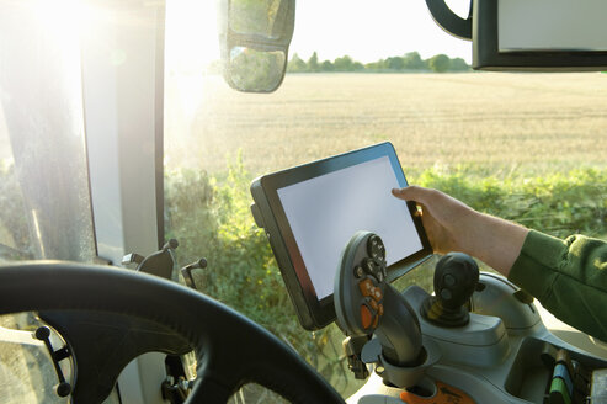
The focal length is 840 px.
Any idea how wide the control lever at pixel <379, 313> is? 0.09 metres
is the screen bezel at pixel <287, 234> over 0.11 metres wide yep
Depth estimate for the control lever at pixel <379, 313>, please. 1.13 metres
How much distance lies between the blank white screen at pixel <347, 216> and the screen bezel at pixel <287, 234>, point to point? 0.13 metres
